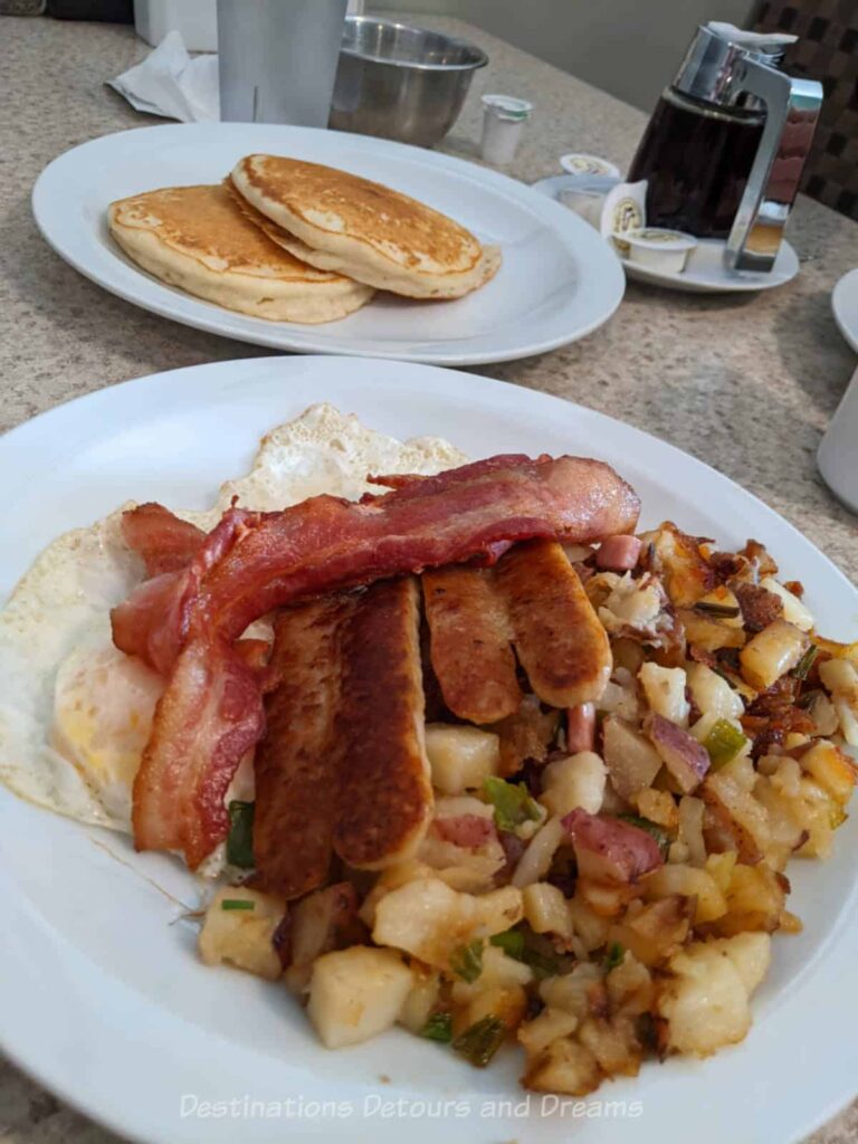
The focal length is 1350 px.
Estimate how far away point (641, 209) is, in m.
0.692
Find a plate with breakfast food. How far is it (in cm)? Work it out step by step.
Position in the image: (326, 242)
Endpoints: (34, 197), (619, 288)
Size in pixels = √((619 - 34)² + (288 - 197)²) = 592 px
Physical size ≈ 25.9 cm
Depth = focal length · physical size / size in pixels = 1350 · 25.9 / 592 = 59.1 cm
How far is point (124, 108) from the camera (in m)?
0.762
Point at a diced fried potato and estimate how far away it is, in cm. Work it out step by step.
Position in the image: (441, 917)
Endpoints: (373, 926), (522, 909)
Size in pixels = √((522 - 373)² + (926 - 909)²) = 150 px
Physical size ≈ 4.0 cm
Depth = focal length · physical size / size in pixels = 1350 · 4.0 / 150 = 36.0 cm
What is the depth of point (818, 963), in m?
0.375
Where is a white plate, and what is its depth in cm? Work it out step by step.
Position in the image: (390, 325)
Endpoints: (38, 188), (619, 293)
Size in pixels = √((619 - 38)² + (293 - 188)²) = 590 px
Physical size ≈ 27.0 cm
Depth = focal length · physical size / size in pixels = 1350 · 27.0 / 590 = 61.8 cm
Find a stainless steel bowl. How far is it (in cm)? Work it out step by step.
Position in the image: (400, 80)
Endpoints: (334, 84), (487, 62)
Size in pixels = √((487 - 334)² + (84 - 62)²) = 155 px
Physical size ≈ 8.7 cm
Depth = focal length · physical size / size in pixels = 1350 · 8.7 / 155 = 75.8 cm
